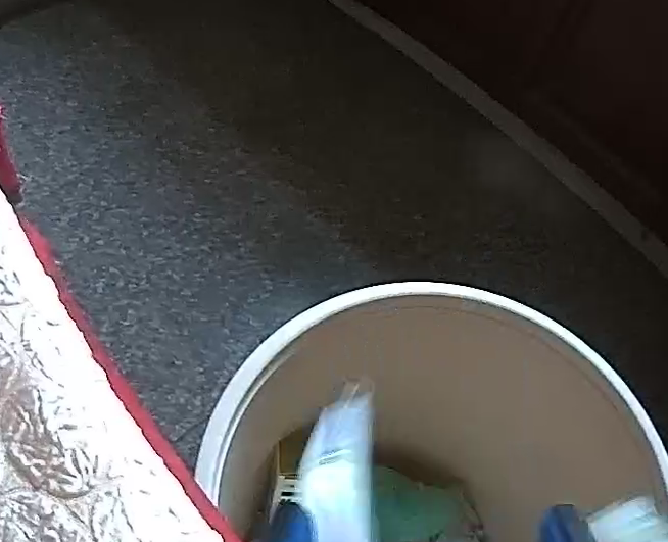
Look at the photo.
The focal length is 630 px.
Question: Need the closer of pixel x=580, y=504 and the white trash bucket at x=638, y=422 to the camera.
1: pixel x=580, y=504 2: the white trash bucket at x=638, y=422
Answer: 2

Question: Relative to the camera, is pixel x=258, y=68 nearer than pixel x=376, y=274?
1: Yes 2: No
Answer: 2

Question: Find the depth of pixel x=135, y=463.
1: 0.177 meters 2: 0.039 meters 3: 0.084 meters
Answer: 1

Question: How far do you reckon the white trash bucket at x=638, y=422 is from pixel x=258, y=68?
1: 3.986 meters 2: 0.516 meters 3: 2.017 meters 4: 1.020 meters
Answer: 4

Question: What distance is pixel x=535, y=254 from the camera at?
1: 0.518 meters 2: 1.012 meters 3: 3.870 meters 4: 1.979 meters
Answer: 2

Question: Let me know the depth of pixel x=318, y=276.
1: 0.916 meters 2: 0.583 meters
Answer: 1

